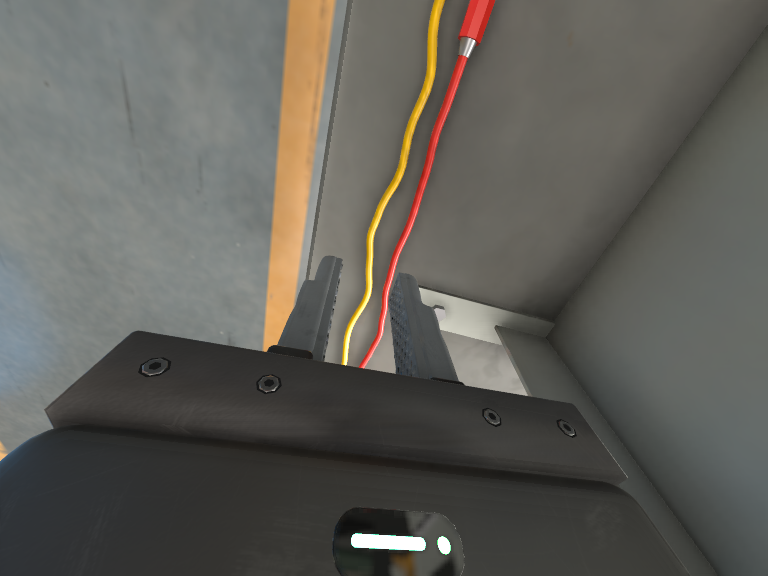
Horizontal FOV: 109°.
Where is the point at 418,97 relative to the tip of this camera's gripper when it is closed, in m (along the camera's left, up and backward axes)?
(-0.033, 0.126, -0.035)

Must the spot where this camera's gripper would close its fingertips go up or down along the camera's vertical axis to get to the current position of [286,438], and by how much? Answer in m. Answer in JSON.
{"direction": "down", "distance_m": 0.030}

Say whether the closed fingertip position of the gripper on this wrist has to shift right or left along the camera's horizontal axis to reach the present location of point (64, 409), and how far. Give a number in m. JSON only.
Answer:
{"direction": "left", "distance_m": 0.039}

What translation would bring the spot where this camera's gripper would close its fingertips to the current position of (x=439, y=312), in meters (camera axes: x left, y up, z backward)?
(-0.062, -0.027, -0.107)

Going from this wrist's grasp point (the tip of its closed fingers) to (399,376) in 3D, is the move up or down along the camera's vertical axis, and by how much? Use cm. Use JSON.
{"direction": "down", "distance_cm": 2.6}

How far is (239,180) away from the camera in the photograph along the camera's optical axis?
100.8 centimetres

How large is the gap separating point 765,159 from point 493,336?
0.653ft

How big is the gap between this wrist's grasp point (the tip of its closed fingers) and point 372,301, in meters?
0.118

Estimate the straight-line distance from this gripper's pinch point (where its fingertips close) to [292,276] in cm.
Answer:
111.2

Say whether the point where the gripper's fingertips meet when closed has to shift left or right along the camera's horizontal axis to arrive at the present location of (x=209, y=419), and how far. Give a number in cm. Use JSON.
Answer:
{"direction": "left", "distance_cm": 2.0}

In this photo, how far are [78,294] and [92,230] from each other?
39.0 centimetres

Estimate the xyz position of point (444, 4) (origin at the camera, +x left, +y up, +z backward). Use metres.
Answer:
(-0.036, 0.170, -0.165)

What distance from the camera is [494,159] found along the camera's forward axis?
8.03 inches

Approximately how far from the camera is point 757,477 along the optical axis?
0.123 metres

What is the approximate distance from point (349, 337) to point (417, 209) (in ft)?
0.480

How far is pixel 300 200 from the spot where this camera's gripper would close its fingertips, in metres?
0.987

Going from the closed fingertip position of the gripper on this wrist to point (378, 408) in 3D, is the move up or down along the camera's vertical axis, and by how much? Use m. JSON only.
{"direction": "down", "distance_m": 0.029}

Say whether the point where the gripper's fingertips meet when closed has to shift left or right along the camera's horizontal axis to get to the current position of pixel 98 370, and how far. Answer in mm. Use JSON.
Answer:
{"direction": "left", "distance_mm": 41}

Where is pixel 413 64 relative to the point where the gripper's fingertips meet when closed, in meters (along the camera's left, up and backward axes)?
(-0.029, 0.141, -0.027)

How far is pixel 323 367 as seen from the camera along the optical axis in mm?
63
